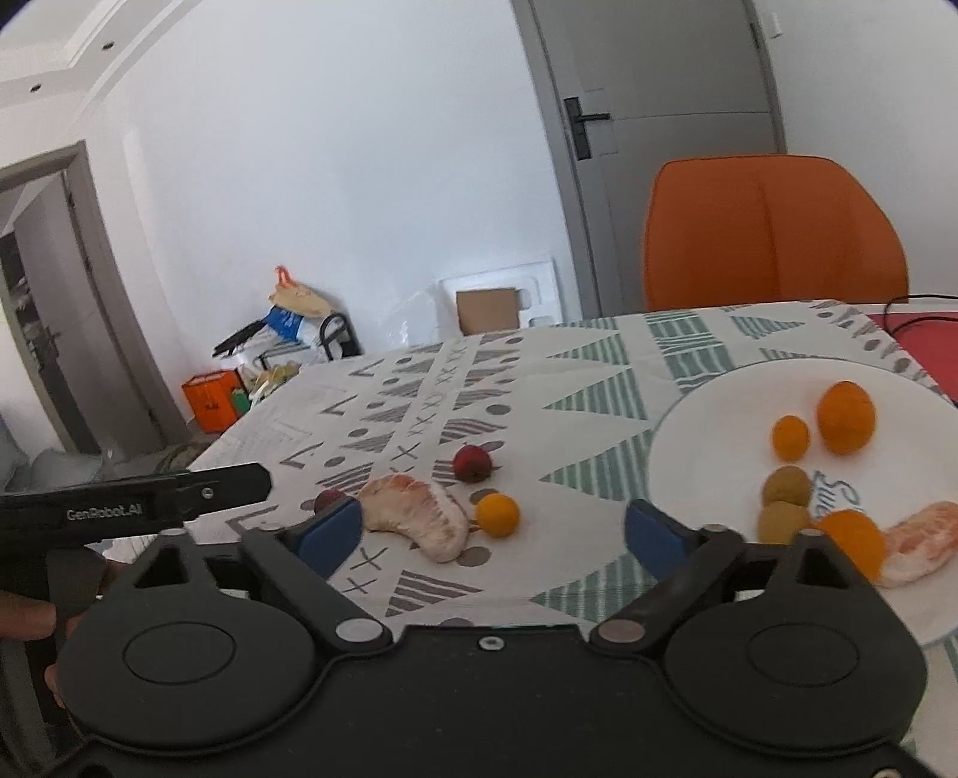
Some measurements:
### What's the orange at column 497, row 511's width?
Around 2.4 cm.

### Of the orange at column 497, row 511 and the red fruit at column 470, row 465, which lies nearer to the camera?
The orange.

### Using depth, how far is the white plate at column 713, row 458 from the orange at column 497, row 511?
Around 11.9 cm.

